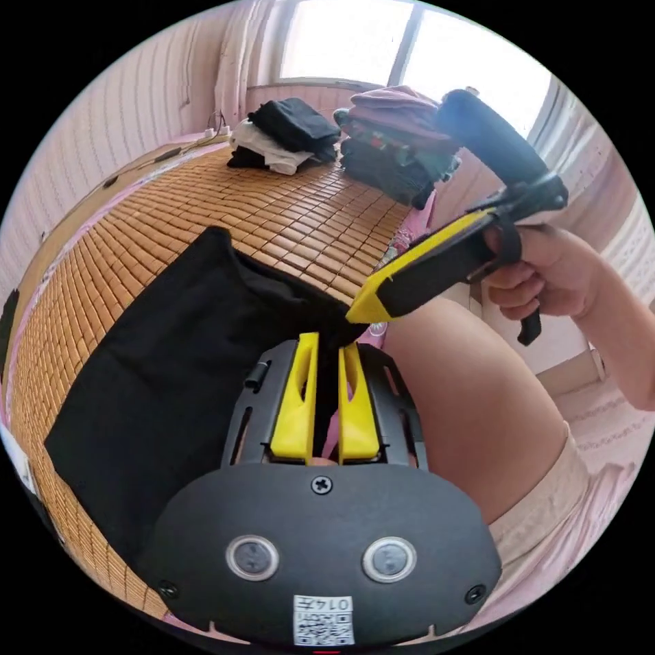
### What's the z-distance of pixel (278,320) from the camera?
7.8 inches

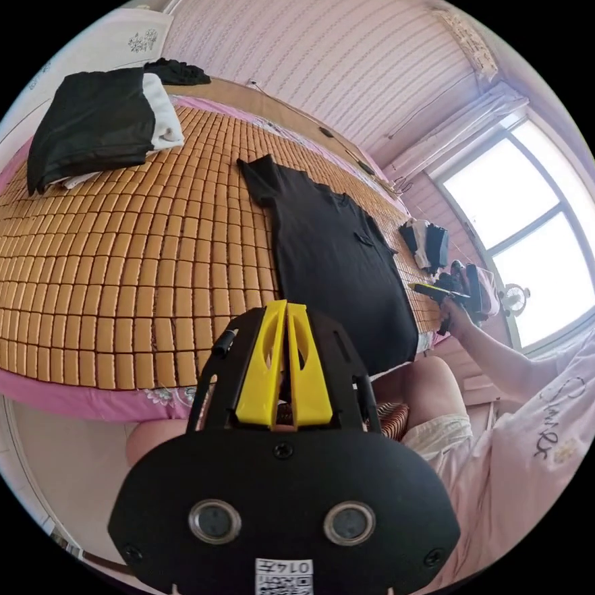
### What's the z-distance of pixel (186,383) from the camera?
7.6 inches

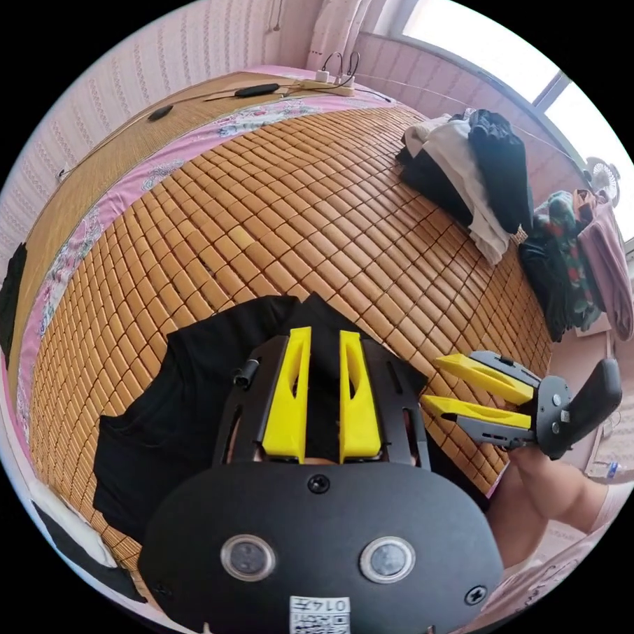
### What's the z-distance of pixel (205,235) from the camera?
10.2 inches

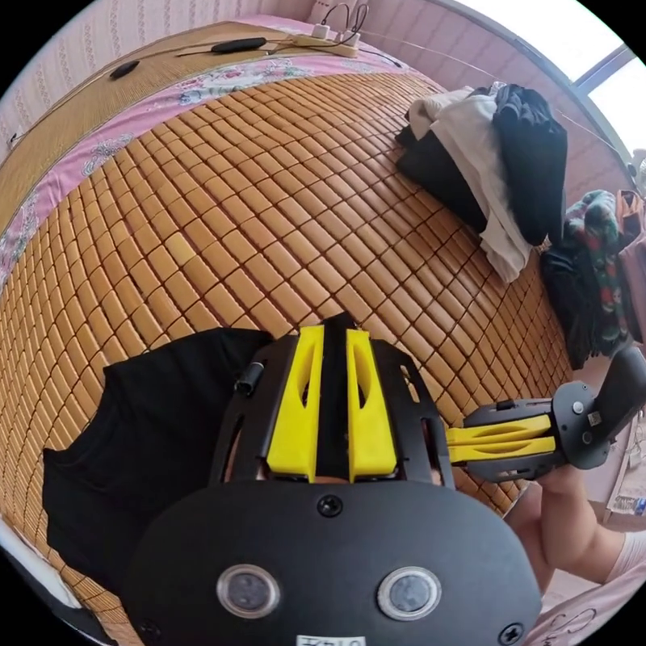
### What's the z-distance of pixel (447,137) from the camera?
8.9 inches

